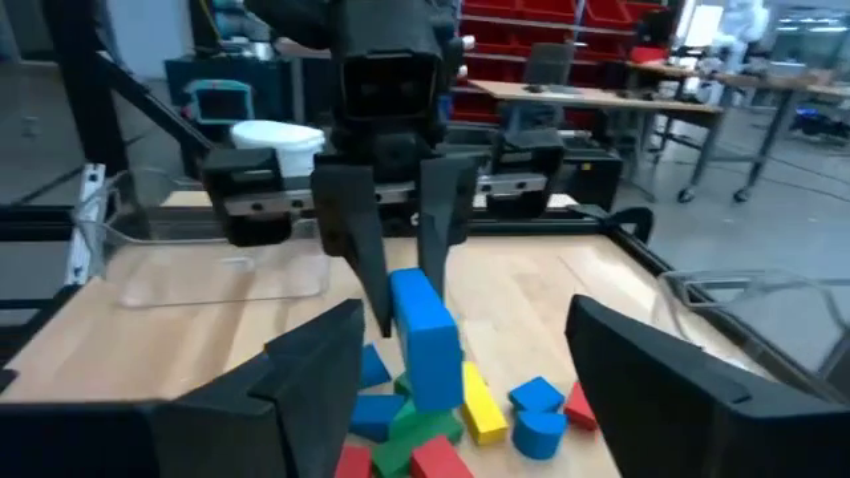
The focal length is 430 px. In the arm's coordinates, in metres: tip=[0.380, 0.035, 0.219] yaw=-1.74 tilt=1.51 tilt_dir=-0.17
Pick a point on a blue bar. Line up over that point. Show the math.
Blue bar: at (425, 325)
Where the gripper would land: (464, 398)
Error right in the image ~ -0.012 m
Error up in the image ~ 0.010 m
Image right, in the arm's axes = (cos(yaw), sin(yaw)) = (cos(-1.74), sin(-1.74)) = (-0.168, -0.986)
Image up, in the arm's axes = (-sin(yaw), cos(yaw)) = (0.986, -0.168)
Move = error right * image right + error up * image up = -0.012 * (-0.168, -0.986) + 0.010 * (0.986, -0.168) = (0.012, 0.010) m
Goal = tip + move = (0.380, 0.035) + (0.012, 0.010) = (0.392, 0.045) m
Length of the move = sqrt(0.012**2 + 0.010**2) = 0.016 m
Lined up already (within 0.02 m)? 0.016 < 0.02, so yes
